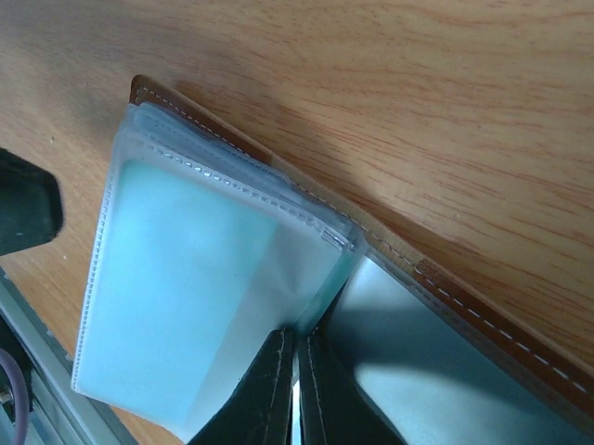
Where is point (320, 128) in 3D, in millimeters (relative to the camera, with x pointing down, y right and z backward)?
(-22, 6, -86)

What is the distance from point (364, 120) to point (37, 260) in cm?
22.7

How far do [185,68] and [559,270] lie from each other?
4.26 inches

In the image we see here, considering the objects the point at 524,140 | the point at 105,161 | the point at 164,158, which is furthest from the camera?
the point at 105,161

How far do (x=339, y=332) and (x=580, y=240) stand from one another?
0.169ft

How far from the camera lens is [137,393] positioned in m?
0.11

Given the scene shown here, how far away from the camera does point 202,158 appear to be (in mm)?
88

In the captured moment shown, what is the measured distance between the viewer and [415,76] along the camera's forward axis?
2.82 inches

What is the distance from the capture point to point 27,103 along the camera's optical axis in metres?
0.19

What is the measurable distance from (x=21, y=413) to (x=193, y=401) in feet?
0.83

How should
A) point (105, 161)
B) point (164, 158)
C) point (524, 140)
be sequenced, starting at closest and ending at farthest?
point (524, 140) < point (164, 158) < point (105, 161)

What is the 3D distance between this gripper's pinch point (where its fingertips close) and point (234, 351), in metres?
0.02

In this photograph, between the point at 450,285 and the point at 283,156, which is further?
the point at 283,156

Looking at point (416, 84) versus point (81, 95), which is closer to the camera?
point (416, 84)

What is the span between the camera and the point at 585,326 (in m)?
0.06

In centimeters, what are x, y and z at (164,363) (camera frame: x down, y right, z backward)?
(4.2, -3.7, -10.5)

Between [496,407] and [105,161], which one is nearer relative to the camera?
[496,407]

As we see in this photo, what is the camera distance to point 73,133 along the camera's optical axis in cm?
16.3

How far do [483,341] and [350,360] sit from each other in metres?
0.03

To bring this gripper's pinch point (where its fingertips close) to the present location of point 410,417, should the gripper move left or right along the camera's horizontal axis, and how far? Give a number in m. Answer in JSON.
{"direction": "right", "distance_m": 0.025}

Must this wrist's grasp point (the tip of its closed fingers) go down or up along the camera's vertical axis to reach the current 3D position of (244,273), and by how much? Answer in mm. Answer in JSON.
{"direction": "up", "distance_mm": 21}

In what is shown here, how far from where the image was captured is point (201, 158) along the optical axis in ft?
0.29

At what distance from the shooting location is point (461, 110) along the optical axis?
68 mm

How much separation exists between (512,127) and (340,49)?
0.128 ft

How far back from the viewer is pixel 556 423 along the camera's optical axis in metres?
0.07

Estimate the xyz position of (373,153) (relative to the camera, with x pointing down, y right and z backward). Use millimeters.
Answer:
(-15, 17, -80)

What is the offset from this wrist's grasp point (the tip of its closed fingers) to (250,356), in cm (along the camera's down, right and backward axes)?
(0.2, -1.2, -0.1)
